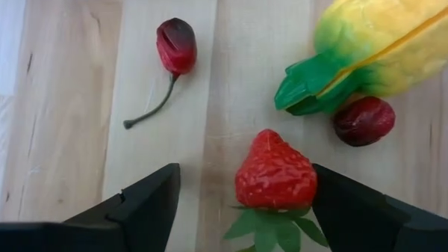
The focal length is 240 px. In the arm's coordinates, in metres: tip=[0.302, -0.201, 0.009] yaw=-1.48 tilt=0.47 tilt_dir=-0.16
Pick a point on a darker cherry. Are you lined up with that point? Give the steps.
Darker cherry: at (364, 119)
Where the gripper would land: (243, 173)
Error right in the picture ≈ 0.047 m
Error up in the picture ≈ 0.022 m
Picture right, in the arm's axes = (cos(yaw), sin(yaw)) = (cos(-1.48), sin(-1.48)) = (0.091, -0.996)
Picture up, in the arm's axes = (-sin(yaw), cos(yaw)) = (0.996, 0.091)
Move = error right × picture right + error up × picture up = 0.047 × (0.091, -0.996) + 0.022 × (0.996, 0.091) = (0.026, -0.045) m
Target = tip + move = (0.302, -0.201) + (0.026, -0.045) = (0.328, -0.246) m
Distance to move = √(0.026² + (-0.045)²) = 0.052 m
Lined up (within 0.02 m)? 0.052 ≥ 0.02, so no
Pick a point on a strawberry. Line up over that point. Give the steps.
Strawberry: at (275, 173)
Where the gripper would land: (243, 173)
Error right in the picture ≈ 0.006 m
Error up in the picture ≈ 0.000 m
Picture right, in the arm's axes = (cos(yaw), sin(yaw)) = (cos(-1.48), sin(-1.48)) = (0.091, -0.996)
Picture up, in the arm's axes = (-sin(yaw), cos(yaw)) = (0.996, 0.091)
Move = error right × picture right + error up × picture up = 0.006 × (0.091, -0.996) + 0.000 × (0.996, 0.091) = (0.001, -0.006) m
Target = tip + move = (0.302, -0.201) + (0.001, -0.006) = (0.303, -0.207) m
Distance to move = √(0.001² + (-0.006)²) = 0.006 m
Lined up to begin with (within 0.02 m)? 0.006 < 0.02, so yes
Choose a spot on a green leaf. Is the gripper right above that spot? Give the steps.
Green leaf: at (316, 78)
Where the gripper would land: (243, 173)
Error right in the picture ≈ 0.022 m
Error up in the picture ≈ 0.036 m
Picture right, in the arm's axes = (cos(yaw), sin(yaw)) = (cos(-1.48), sin(-1.48)) = (0.091, -0.996)
Picture up, in the arm's axes = (-sin(yaw), cos(yaw)) = (0.996, 0.091)
Move = error right × picture right + error up × picture up = 0.022 × (0.091, -0.996) + 0.036 × (0.996, 0.091) = (0.038, -0.019) m
Target = tip + move = (0.302, -0.201) + (0.038, -0.019) = (0.340, -0.220) m
Distance to move = √(0.038² + (-0.019)²) = 0.042 m
Lined up (within 0.02 m)? 0.042 ≥ 0.02, so no
